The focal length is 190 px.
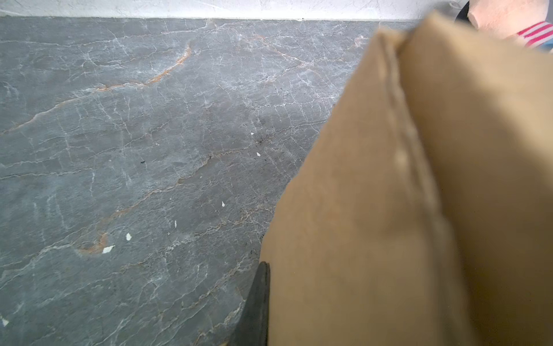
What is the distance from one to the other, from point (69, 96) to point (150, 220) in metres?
0.150

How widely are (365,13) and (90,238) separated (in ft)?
1.665

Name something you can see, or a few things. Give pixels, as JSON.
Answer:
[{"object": "paper box", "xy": [419, 209]}]

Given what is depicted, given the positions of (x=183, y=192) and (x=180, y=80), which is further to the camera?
(x=180, y=80)

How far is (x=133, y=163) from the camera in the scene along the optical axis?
0.570ft

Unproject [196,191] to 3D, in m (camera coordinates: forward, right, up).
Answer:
(0.172, -0.071, -0.022)

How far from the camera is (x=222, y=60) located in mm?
247

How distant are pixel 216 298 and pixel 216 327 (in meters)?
0.016

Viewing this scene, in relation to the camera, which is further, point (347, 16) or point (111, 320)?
point (347, 16)

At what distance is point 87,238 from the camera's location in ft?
0.473

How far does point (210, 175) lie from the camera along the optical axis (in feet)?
0.591

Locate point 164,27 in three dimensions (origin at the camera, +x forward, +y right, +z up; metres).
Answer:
(0.256, -0.147, 0.169)

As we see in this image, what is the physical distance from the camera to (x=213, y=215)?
165 millimetres

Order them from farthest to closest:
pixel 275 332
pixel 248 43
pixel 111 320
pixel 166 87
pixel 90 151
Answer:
pixel 248 43
pixel 166 87
pixel 90 151
pixel 111 320
pixel 275 332

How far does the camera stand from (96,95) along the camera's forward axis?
0.645 ft

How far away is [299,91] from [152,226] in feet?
0.678

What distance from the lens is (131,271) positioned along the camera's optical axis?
0.459ft

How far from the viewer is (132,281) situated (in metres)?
0.137
